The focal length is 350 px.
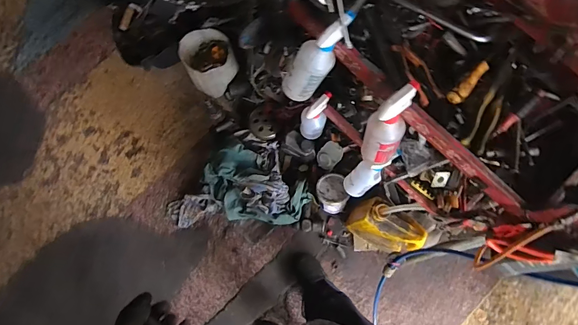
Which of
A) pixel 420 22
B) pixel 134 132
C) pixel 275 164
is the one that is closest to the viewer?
pixel 420 22

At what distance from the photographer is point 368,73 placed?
69.2 centimetres

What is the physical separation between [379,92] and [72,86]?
4.523 ft

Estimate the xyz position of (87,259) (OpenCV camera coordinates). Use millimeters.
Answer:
(-750, 361, 1317)

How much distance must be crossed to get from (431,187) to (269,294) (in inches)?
28.40

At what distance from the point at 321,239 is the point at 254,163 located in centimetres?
38.9

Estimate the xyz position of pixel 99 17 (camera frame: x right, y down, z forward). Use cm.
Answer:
(-83.8, -64.1, 156.3)

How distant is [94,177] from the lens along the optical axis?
141.8 cm

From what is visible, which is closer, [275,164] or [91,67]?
[275,164]

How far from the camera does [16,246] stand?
4.575 feet

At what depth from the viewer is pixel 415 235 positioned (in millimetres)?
1055

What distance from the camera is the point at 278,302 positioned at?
1.319m

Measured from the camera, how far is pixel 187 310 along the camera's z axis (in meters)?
1.301

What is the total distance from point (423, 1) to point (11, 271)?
1.666m

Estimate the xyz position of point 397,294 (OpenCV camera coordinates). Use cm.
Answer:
(41.0, 49.9, 133.5)

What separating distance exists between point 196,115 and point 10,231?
0.859 m

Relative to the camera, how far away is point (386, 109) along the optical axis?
2.067ft

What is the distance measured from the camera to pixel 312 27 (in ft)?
2.366

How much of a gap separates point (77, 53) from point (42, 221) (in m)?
0.723

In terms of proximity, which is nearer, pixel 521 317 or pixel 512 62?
pixel 512 62

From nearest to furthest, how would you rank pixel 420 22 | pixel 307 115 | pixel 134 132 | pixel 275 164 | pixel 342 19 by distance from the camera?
pixel 342 19
pixel 420 22
pixel 307 115
pixel 275 164
pixel 134 132

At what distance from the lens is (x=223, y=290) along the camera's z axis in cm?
132.5

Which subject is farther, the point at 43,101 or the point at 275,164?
the point at 43,101
